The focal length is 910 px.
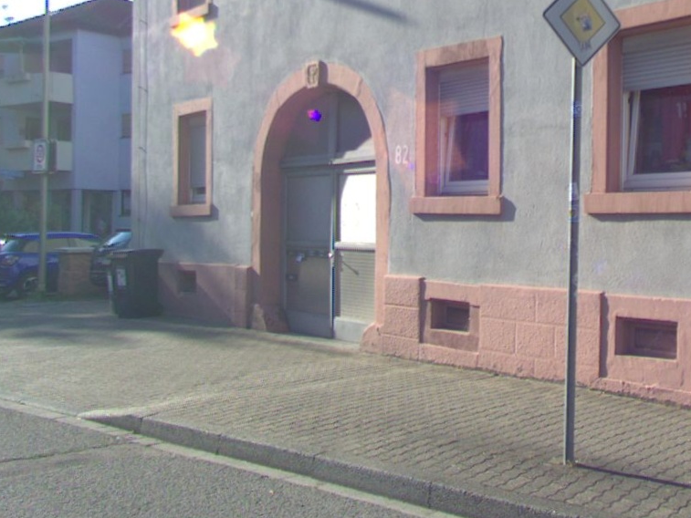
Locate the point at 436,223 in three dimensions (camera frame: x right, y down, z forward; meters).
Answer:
(0.98, -0.36, 9.60)

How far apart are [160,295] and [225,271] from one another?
95.8 inches

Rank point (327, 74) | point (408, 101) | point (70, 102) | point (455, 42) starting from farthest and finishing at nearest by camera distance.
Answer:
point (70, 102), point (327, 74), point (408, 101), point (455, 42)

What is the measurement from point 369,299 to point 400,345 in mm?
1283

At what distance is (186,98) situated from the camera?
14809 millimetres

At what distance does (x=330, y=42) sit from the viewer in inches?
445

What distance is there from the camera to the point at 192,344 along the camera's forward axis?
11729 mm

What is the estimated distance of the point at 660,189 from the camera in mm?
7140

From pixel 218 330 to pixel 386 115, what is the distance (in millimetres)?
4290

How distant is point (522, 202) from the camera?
8.50 meters

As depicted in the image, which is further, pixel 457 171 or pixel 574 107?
pixel 457 171

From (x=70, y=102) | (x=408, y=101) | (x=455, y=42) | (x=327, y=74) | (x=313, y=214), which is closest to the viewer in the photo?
(x=455, y=42)

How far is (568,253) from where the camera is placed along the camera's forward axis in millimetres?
7985

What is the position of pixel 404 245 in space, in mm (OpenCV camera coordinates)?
(673, -144, 10032)

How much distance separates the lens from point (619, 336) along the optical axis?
7454 mm

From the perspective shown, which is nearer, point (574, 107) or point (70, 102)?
point (574, 107)

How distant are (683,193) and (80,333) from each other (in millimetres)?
9344

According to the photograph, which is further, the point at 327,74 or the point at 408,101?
the point at 327,74

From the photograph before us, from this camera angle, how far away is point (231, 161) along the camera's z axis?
13594 millimetres

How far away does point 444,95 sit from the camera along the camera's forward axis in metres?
9.75

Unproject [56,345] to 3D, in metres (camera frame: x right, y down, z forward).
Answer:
(-3.56, 1.04, 12.42)

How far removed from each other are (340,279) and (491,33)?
4068 millimetres

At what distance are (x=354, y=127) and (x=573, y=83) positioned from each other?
159 inches
